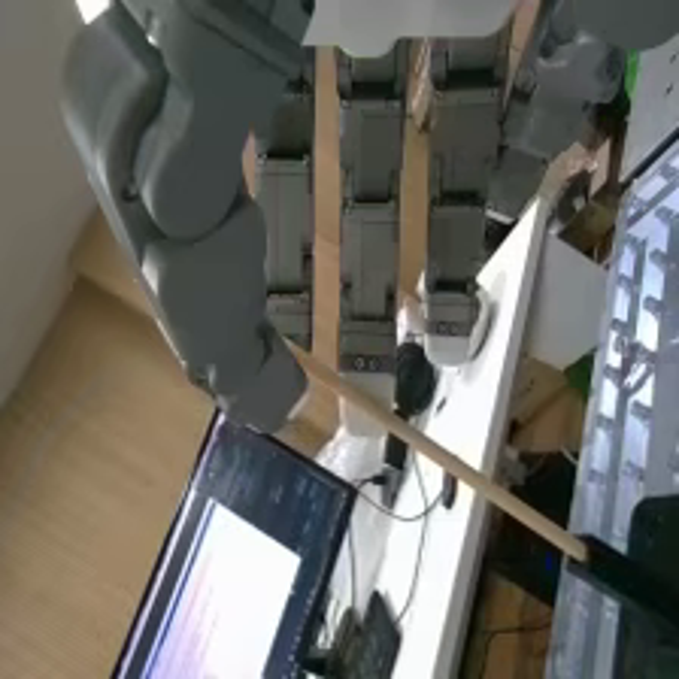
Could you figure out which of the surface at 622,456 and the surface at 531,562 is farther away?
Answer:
the surface at 531,562
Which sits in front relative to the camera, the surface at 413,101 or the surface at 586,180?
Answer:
the surface at 586,180
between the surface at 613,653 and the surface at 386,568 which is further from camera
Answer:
the surface at 386,568
